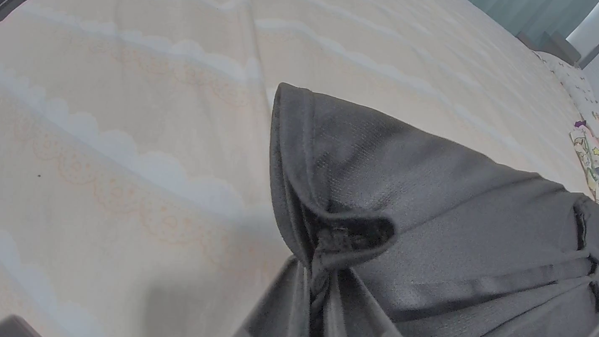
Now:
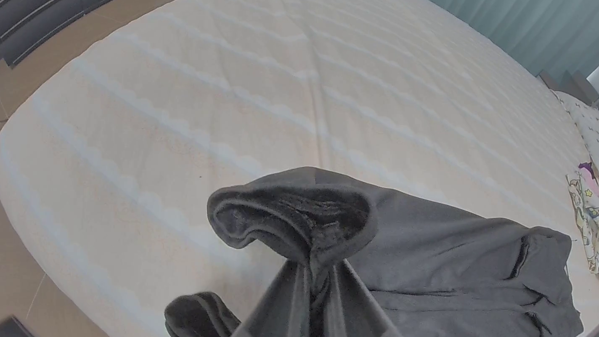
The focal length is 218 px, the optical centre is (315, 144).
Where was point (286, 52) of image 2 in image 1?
out of view
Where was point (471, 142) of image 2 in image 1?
[478, 91]
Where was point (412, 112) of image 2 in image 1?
[399, 50]
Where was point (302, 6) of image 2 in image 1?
out of view
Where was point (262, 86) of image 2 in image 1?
[166, 25]
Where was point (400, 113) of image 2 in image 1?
[383, 50]
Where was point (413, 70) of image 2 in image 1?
[391, 7]
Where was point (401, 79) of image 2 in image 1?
[377, 14]
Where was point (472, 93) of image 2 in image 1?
[463, 39]
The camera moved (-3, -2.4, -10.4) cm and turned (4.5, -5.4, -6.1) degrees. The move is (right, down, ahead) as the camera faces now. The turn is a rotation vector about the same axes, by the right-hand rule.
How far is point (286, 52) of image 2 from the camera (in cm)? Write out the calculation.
Match in image 1: out of view, so can't triangulate
Depth ≈ 31.7 cm
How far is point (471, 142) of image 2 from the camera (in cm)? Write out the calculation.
Match in image 1: (478, 91)
Lens distortion: too large to triangulate
Depth ≈ 32.0 cm
